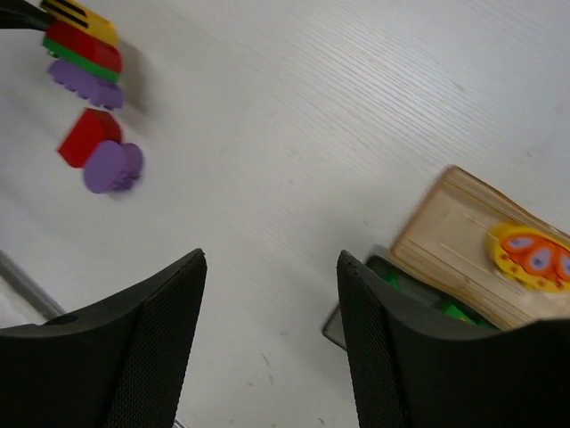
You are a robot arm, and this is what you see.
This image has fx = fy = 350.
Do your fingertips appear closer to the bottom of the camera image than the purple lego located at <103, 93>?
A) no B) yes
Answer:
B
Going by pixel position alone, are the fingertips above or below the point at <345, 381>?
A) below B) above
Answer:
B
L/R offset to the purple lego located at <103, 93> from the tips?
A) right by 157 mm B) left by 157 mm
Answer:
B
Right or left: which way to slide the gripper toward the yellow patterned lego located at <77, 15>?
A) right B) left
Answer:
B
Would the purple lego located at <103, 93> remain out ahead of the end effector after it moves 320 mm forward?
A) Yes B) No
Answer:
B
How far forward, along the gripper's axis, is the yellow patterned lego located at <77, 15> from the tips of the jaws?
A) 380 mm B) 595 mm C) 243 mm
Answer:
C
